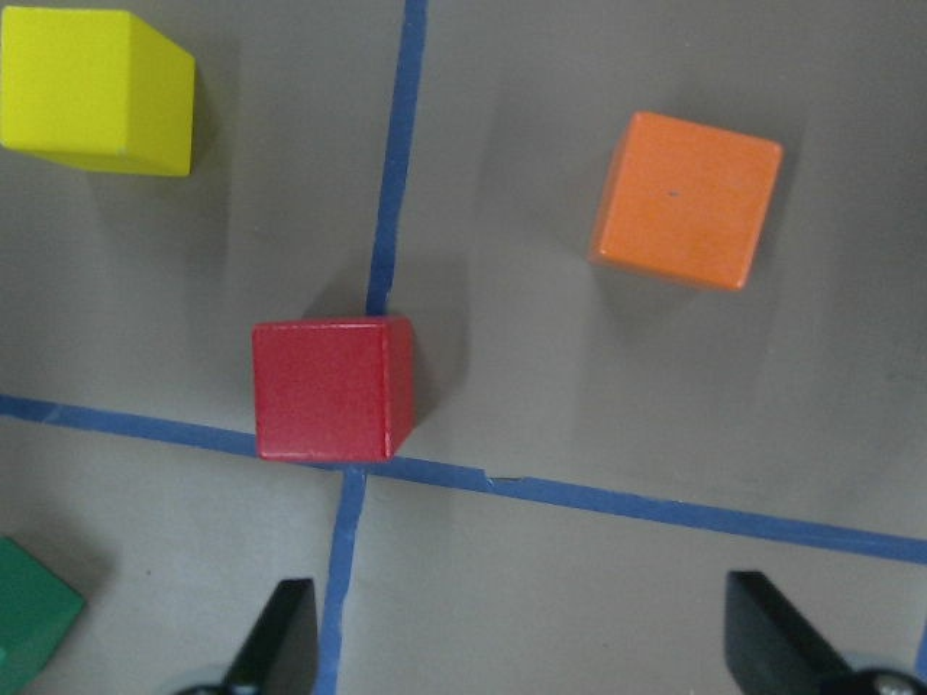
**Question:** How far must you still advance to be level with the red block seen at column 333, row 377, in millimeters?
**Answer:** 78 millimeters

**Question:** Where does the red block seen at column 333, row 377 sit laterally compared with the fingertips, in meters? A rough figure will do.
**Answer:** 0.06 meters to the left

